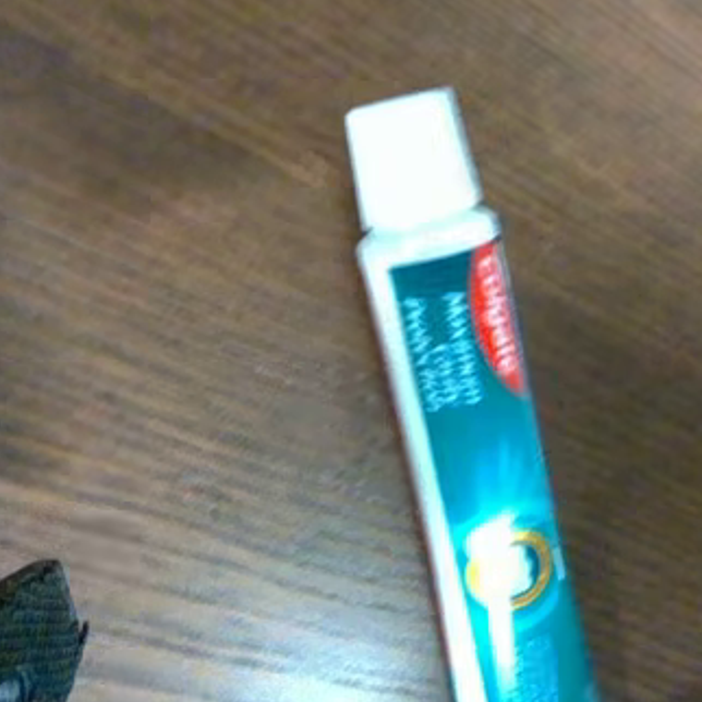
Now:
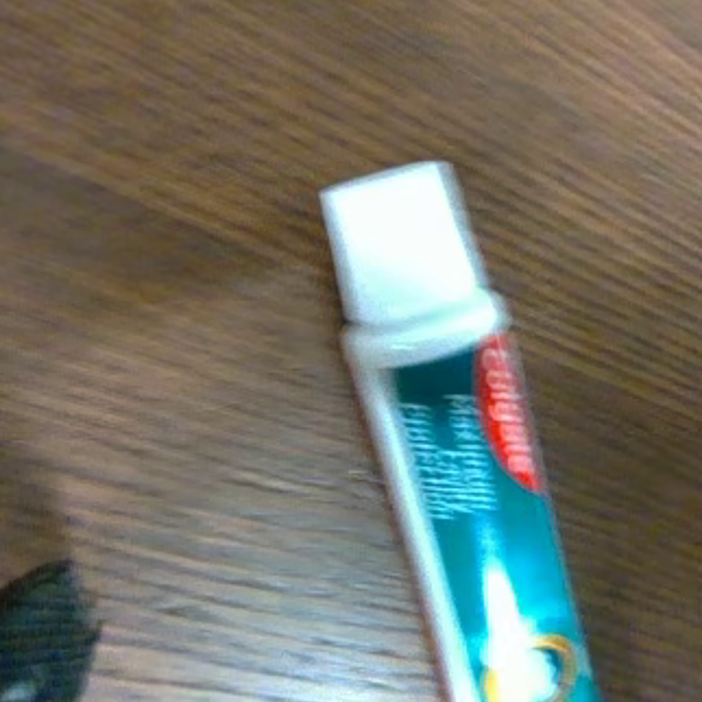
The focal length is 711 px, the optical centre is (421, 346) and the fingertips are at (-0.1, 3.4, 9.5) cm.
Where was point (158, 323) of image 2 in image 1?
[192, 225]
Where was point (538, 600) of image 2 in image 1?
[519, 497]
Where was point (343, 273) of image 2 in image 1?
[359, 187]
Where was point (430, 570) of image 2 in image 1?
[421, 459]
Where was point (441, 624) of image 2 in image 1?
[429, 512]
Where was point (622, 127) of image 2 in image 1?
[618, 81]
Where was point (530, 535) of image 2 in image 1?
[514, 433]
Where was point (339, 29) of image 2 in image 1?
out of view
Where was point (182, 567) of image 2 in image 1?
[202, 451]
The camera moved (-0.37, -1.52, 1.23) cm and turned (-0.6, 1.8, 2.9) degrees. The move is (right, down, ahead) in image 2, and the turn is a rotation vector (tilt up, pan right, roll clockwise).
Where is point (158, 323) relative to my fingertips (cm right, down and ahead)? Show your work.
Same point in image 1: (192, 225)
Lens distortion: small
Without the rotation = (192, 225) rotated by (0.6, -1.8, -2.9) degrees = (161, 228)
Disparity in y = 228 − 323 = -95 px
Pixels from centre = 228 − 346 = -118 px
Depth = (focal length × move down − pixels from centre × move ahead) / disparity = (711 × (-1.52) − (-118) × 1.23) / (-95) = (-1080.72 − (-145.14)) / (-95) = -935.58 / (-95) = 9.8 cm
Right of the camera = (x − centre x) × depth / focal length = (158 − 421) × 9.8 / 711 = -3.6 cm
Down from the camera = (y − centre y) × depth / focal length = (323 − 346) × 9.8 / 711 = -0.3 cm
From the fingertips = (right, down, depth) − fingertips = (-3.6, -0.3, 9.8) − (-0.1, 3.4, 9.5) = (-3.5, -3.7, 0.3) cm
If I closed now, would that point be between the fingertips? no
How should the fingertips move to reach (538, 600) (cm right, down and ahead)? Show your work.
Same point in image 1: (519, 497)
Lens distortion: small
Without the rotation = (519, 497) rotated by (0.6, -1.8, -2.9) degrees = (503, 484)
Disparity in y = 484 − 600 = -116 px
Pixels from centre = 484 − 346 = 138 px
Depth = (focal length × move down − pixels from centre × move ahead) / disparity = (711 × (-1.52) − 138 × 1.23) / (-116) = (-1080.72 − 169.74) / (-116) = -1250.46 / (-116) = 10.8 cm
Right of the camera = (x − centre x) × depth / focal length = (538 − 421) × 10.8 / 711 = 1.8 cm
Down from the camera = (y − centre y) × depth / focal length = (600 − 346) × 10.8 / 711 = 3.9 cm
From the fingertips = (right, down, depth) − fingertips = (1.8, 3.9, 10.8) − (-0.1, 3.4, 9.5) = (1.9, 0.5, 1.3) cm
If I closed now, would that point be between the fingertips? maybe
